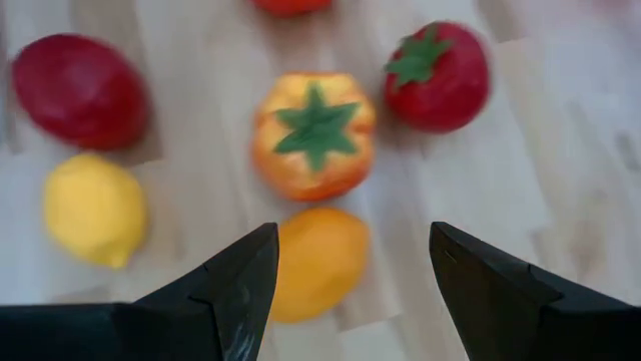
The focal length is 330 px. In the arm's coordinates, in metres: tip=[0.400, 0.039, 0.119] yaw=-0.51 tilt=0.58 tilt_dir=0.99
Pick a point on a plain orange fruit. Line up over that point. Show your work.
Plain orange fruit: at (319, 263)
Spot straight below the gripper: (338, 247)
Offset right in the image ≈ -0.011 m
Offset up in the image ≈ -0.009 m
Image right, in the arm's axes = (cos(yaw), sin(yaw)) = (cos(-0.51), sin(-0.51)) = (0.873, -0.488)
Image up, in the arm's axes = (-sin(yaw), cos(yaw)) = (0.488, 0.873)
Move = offset right · image right + offset up · image up = -0.011 · (0.873, -0.488) + (-0.009) · (0.488, 0.873) = (-0.014, -0.002) m
New position = tip + move = (0.400, 0.039) + (-0.014, -0.002) = (0.386, 0.037) m
Distance to move = √((-0.014)² + (-0.002)²) = 0.014 m
Lined up before moving (within 0.02 m)? 0.014 < 0.02, so yes
